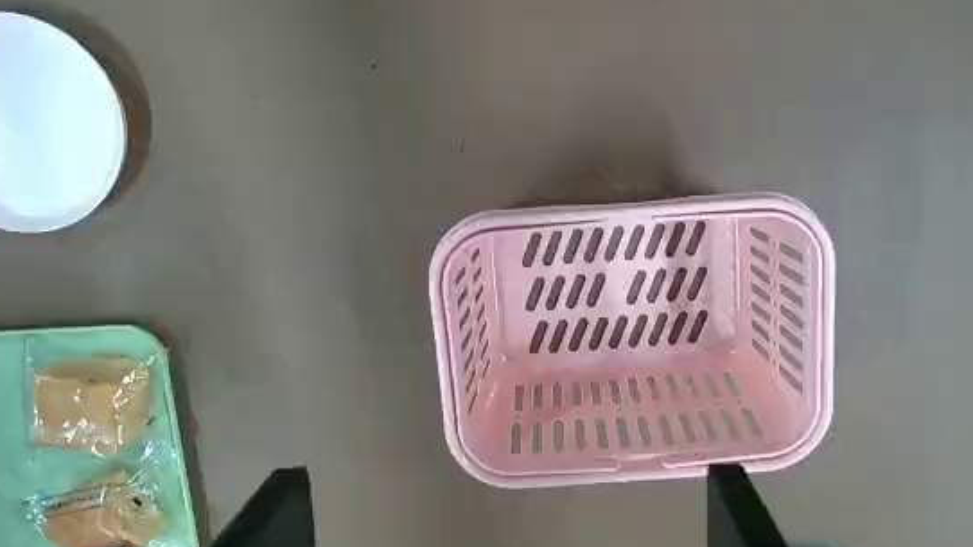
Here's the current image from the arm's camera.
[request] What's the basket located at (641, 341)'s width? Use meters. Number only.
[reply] 0.270
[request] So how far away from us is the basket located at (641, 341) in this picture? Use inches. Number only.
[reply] 24.7
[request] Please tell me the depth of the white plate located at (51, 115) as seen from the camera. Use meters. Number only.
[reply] 0.586
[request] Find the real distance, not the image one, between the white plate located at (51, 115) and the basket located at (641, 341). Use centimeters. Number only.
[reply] 54.5
